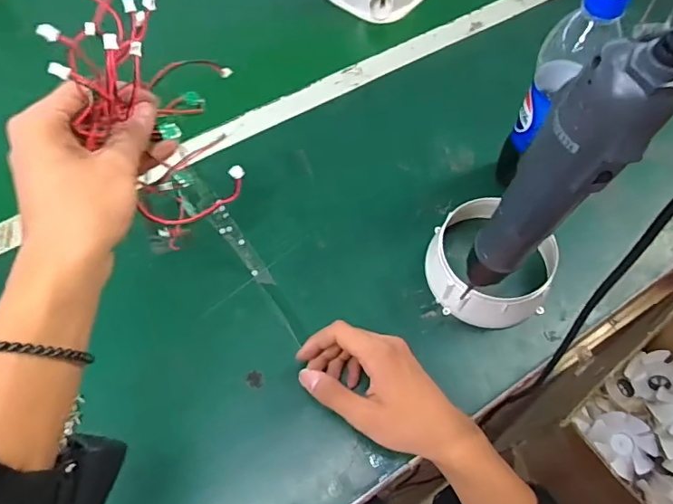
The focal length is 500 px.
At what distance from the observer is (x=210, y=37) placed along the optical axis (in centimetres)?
83.6

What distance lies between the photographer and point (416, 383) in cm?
40.2

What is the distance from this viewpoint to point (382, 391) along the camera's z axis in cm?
40.1

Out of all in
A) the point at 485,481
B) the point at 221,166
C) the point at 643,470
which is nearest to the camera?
the point at 485,481

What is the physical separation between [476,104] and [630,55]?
0.457 m

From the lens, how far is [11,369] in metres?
0.263

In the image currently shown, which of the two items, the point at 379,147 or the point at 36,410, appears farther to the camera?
the point at 379,147

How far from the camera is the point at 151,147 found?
366mm

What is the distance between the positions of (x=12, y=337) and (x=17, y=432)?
0.047 m

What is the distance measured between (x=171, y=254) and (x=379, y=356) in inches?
8.92

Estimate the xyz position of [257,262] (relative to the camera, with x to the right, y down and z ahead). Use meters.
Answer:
(-0.079, 0.011, 0.526)

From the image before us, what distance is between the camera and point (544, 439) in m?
0.630

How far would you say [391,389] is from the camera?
39.9cm

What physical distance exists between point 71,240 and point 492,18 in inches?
25.43

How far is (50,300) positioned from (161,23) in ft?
2.215

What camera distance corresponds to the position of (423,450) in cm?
39.2

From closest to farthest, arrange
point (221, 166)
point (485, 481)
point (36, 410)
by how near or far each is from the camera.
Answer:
point (36, 410) < point (485, 481) < point (221, 166)

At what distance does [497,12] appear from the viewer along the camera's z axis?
717 millimetres

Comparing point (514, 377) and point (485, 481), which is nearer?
point (485, 481)

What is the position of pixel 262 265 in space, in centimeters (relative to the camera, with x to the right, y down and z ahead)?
(-7.5, 1.4, 52.5)

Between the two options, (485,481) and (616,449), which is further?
(616,449)

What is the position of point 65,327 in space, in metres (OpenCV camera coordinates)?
(-0.146, 0.041, 0.283)

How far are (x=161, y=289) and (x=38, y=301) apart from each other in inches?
8.35
